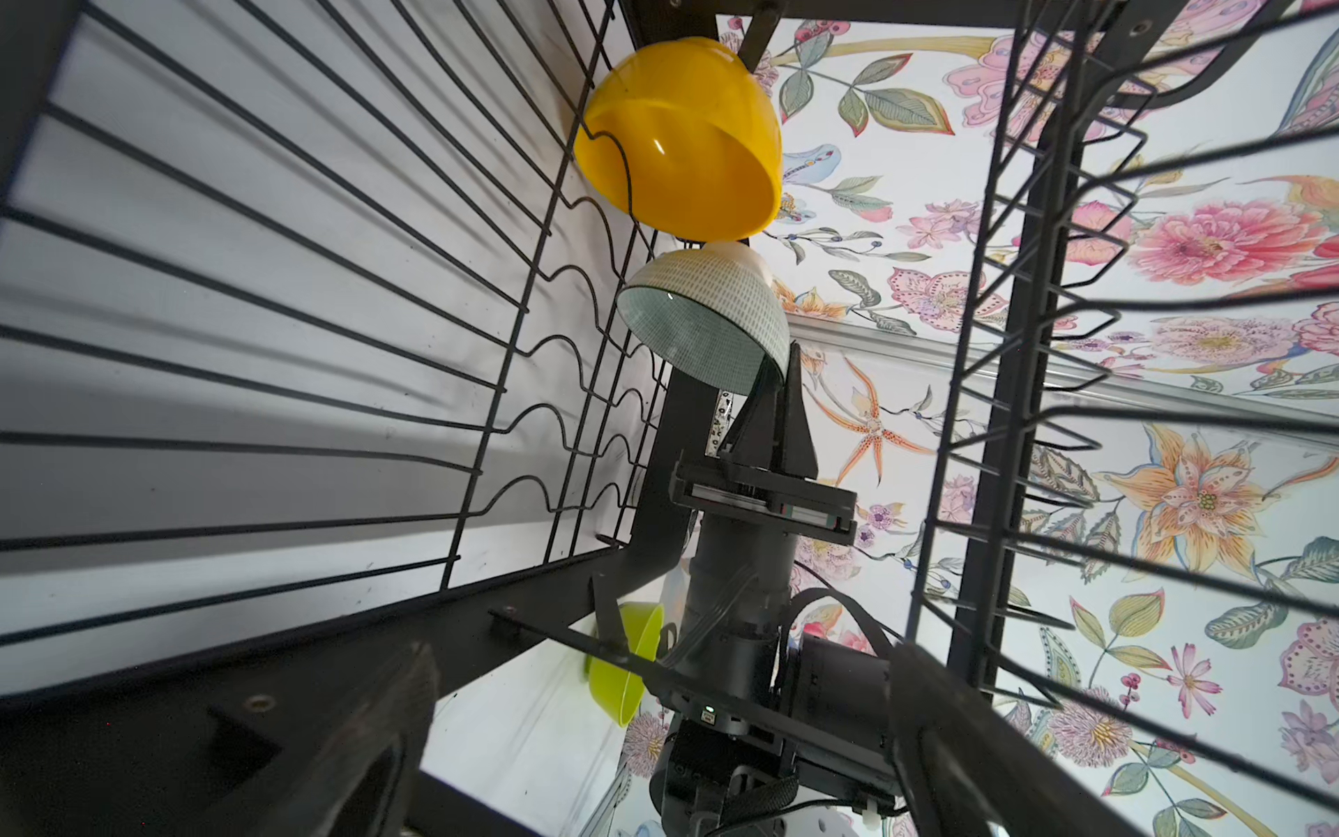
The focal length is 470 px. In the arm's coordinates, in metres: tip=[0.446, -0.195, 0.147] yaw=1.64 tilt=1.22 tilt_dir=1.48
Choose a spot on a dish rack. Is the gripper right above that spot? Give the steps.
Dish rack: pixel (104, 713)
Going straight down, the gripper lands at: (229, 508)
Error right in the picture ≈ -0.040 m
Error up in the picture ≈ -0.016 m
Picture right, in the arm's axes = (cos(yaw), sin(yaw)) = (cos(1.64), sin(1.64)) = (-0.069, 0.998)
Picture up, in the arm's axes = (-sin(yaw), cos(yaw)) = (-0.998, -0.069)
Move = error right × picture right + error up × picture up = -0.040 × (-0.069, 0.998) + (-0.016) × (-0.998, -0.069) = (0.019, -0.039) m
Goal = tip + move = (0.446, -0.195) + (0.019, -0.039) = (0.465, -0.234) m
Distance to move = √(0.019² + (-0.039)²) = 0.043 m
Lined up (within 0.02 m)? 0.043 ≥ 0.02, so no
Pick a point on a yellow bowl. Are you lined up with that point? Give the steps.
Yellow bowl: pixel (681, 102)
Going straight down, the gripper lands at: (229, 508)
Error right in the picture ≈ 0.183 m
Error up in the picture ≈ 0.079 m
Picture right, in the arm's axes = (cos(yaw), sin(yaw)) = (cos(1.64), sin(1.64)) = (-0.069, 0.998)
Picture up, in the arm's axes = (-sin(yaw), cos(yaw)) = (-0.998, -0.069)
Move = error right × picture right + error up × picture up = 0.183 × (-0.069, 0.998) + 0.079 × (-0.998, -0.069) = (-0.091, 0.177) m
Goal = tip + move = (0.446, -0.195) + (-0.091, 0.177) = (0.355, -0.018) m
Distance to move = √((-0.091)² + 0.177²) = 0.199 m
Lined up (within 0.02 m)? 0.199 ≥ 0.02, so no
